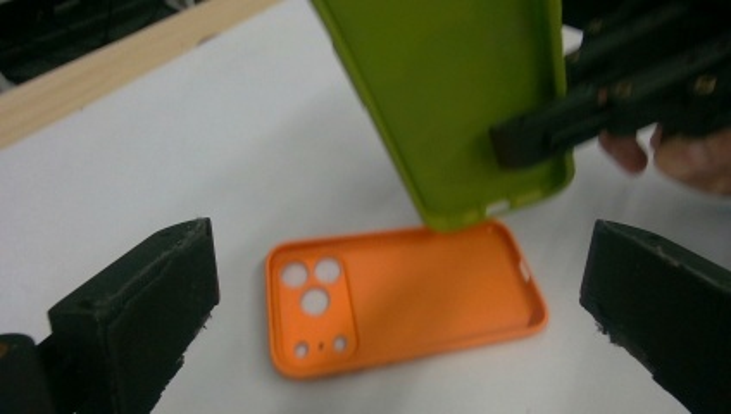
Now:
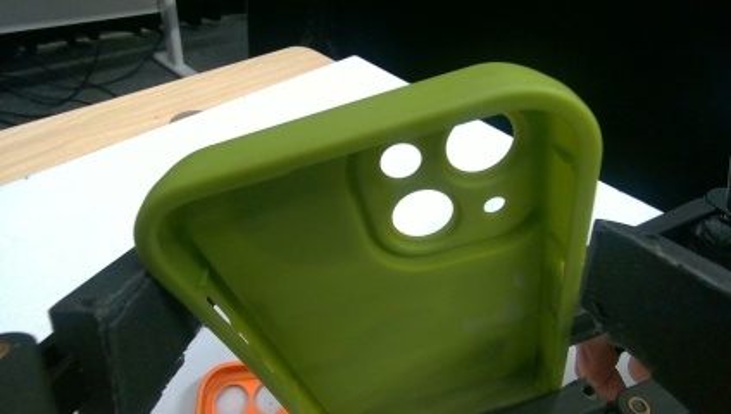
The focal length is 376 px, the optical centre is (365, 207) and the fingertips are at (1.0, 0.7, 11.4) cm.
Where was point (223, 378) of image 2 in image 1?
[285, 256]
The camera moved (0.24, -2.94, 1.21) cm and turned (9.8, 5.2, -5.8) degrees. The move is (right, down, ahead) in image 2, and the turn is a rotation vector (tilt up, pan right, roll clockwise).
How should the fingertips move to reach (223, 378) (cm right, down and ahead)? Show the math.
In image 1: (285, 256)
Lens distortion: small
With the camera's turn undone = (285, 256) rotated by (-9.8, -5.2, 5.8) degrees = (237, 315)
Parallax in y = 315 - 378 = -63 px
Pixels from centre = 315 - 207 = 108 px
Depth = (focal length × move down - pixels from centre × move ahead) / parallax = (376 × (-2.94) - 108 × 1.21) / (-63) = (-1105.44 - 130.68) / (-63) = -1236.12 / (-63) = 19.6 cm
Right of the camera ≈ -7.5 cm
Down from the camera ≈ 9.1 cm
Offset = (right, down, depth) - fingertips = (-7.5, 9.1, 19.6) - (1.0, 0.7, 11.4) = (-8.5, 8.4, 8.2) cm
Between the fingers? no
